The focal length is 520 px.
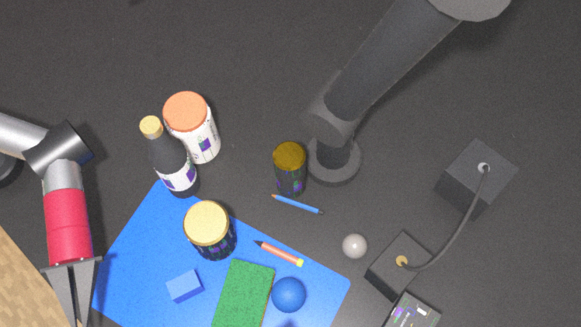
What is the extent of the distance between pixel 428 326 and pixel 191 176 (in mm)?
447

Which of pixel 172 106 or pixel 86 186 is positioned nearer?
pixel 172 106

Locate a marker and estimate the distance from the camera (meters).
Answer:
(280, 253), 0.891 meters

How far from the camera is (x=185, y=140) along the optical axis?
2.896 ft

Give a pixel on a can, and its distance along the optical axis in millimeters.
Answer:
[210,230], 810 millimeters

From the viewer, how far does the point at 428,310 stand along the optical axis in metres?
0.782

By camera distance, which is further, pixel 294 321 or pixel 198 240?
pixel 294 321

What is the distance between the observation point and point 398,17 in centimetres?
51.0

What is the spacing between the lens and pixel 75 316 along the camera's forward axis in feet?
2.399

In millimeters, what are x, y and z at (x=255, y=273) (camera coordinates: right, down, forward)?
(-58, 179, 857)

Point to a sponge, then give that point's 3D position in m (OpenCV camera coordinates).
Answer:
(244, 299), at (-0.074, 0.218, 0.841)

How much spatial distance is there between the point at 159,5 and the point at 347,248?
26.34 inches

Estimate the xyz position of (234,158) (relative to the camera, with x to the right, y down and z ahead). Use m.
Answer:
(-0.106, -0.009, 0.979)

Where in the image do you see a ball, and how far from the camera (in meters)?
(288, 294), 0.820 meters

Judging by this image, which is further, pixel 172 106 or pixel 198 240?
pixel 172 106

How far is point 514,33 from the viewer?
1.072 meters

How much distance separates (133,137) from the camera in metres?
1.004

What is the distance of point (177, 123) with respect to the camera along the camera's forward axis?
854 mm

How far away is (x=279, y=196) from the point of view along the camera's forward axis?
93.7cm

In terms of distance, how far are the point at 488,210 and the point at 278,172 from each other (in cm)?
37.9

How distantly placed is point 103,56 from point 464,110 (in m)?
0.735
